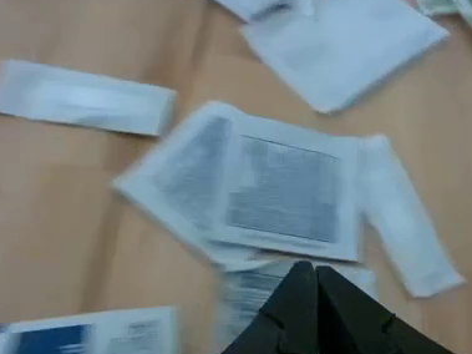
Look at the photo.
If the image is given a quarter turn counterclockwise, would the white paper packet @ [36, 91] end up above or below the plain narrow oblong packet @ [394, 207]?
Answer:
below
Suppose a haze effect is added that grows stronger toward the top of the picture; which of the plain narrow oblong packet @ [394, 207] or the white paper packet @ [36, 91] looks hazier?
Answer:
the white paper packet
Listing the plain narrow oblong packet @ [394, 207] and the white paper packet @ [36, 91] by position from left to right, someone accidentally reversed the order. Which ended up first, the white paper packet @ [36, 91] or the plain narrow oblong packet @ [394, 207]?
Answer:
the plain narrow oblong packet
